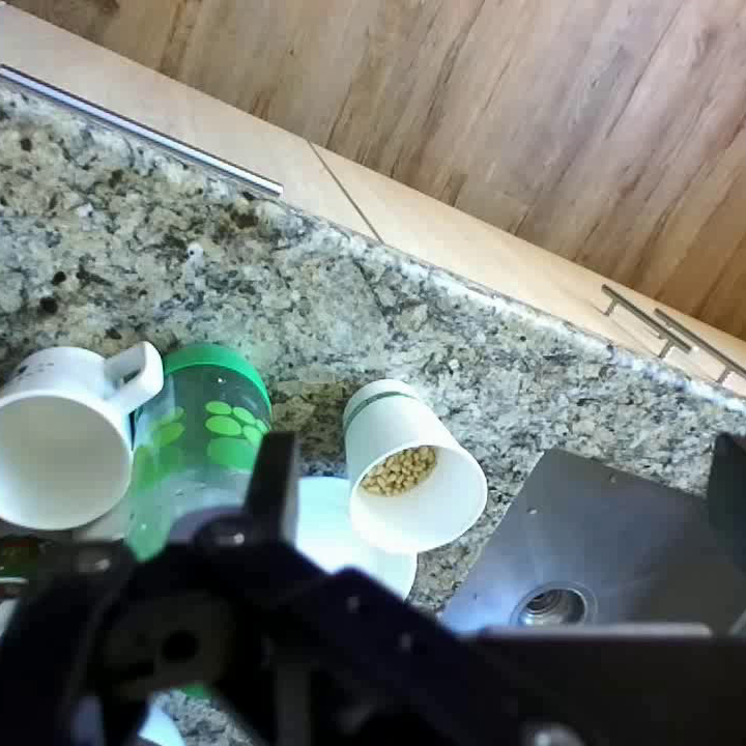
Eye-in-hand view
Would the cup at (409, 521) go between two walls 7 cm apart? No
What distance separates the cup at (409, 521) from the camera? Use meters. The cup at (409, 521) sits about 0.530 m away.
